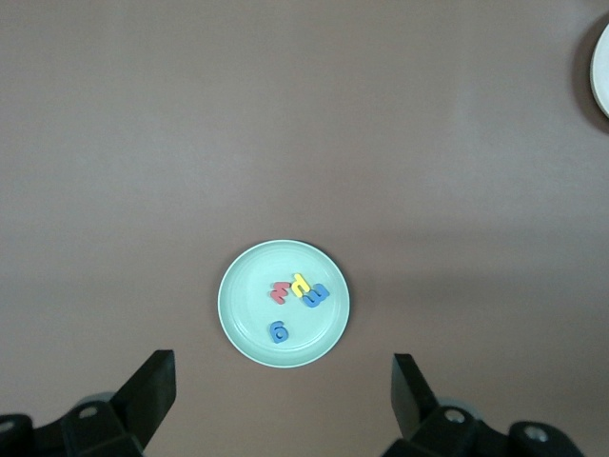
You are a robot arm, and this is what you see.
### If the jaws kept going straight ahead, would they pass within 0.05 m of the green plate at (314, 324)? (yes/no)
No

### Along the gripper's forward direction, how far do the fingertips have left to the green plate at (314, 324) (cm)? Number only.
41.0

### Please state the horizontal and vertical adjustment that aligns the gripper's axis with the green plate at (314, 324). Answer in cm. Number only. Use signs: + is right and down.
2.1, 11.9

